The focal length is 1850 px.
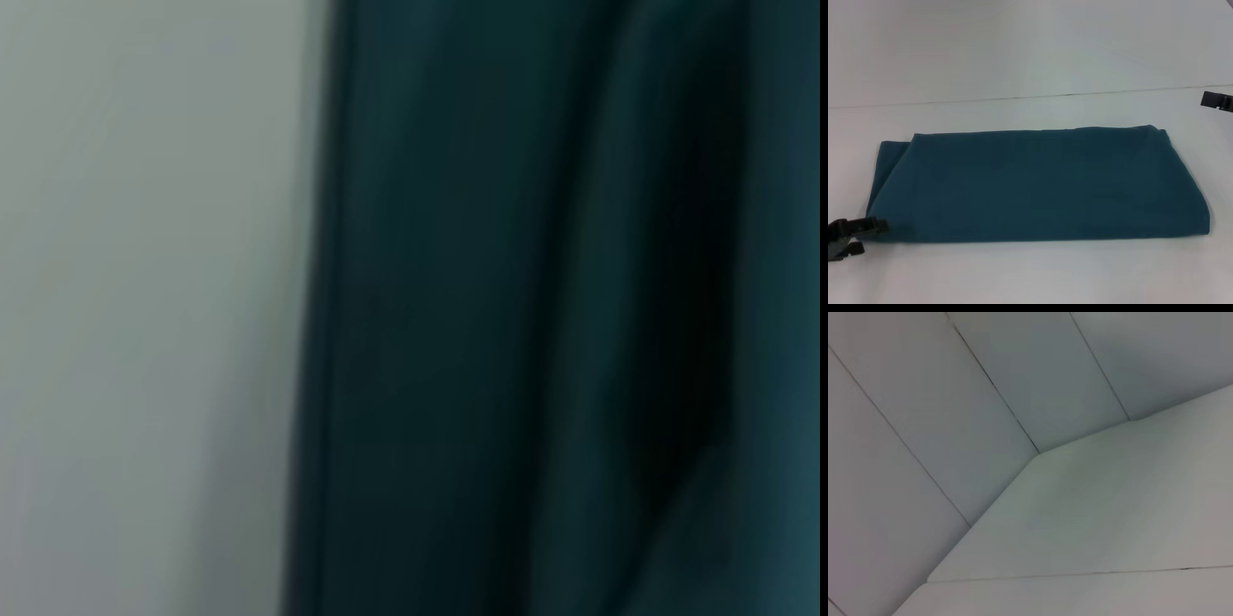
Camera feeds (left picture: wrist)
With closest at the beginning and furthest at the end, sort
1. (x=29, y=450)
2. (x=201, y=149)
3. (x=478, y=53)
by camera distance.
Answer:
(x=29, y=450) → (x=201, y=149) → (x=478, y=53)

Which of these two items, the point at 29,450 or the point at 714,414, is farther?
the point at 714,414

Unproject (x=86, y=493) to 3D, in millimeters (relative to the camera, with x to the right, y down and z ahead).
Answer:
(-34, 20, 196)

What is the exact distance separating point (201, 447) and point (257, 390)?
12 mm

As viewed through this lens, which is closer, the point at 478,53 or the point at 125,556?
the point at 125,556

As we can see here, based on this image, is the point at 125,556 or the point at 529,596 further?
the point at 529,596

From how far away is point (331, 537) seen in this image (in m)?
0.218

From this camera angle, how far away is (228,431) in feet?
0.702

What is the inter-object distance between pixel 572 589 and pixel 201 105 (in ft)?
0.247

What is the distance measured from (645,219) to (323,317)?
54mm

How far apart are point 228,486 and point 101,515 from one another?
19mm

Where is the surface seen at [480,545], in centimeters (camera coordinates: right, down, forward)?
(0.9, 2.9, 23.2)

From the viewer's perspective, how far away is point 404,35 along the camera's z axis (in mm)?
252

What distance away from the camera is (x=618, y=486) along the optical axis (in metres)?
0.240

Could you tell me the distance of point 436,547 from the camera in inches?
8.95

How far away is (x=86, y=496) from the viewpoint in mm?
196

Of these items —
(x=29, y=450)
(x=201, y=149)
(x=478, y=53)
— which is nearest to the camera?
(x=29, y=450)

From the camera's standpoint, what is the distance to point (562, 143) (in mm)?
264

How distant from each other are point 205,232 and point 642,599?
70mm

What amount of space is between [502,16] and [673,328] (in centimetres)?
5.1

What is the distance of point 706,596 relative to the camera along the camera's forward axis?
23.1cm

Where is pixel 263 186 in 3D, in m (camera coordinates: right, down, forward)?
(-0.018, -0.015, 0.230)

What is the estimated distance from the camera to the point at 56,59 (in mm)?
210
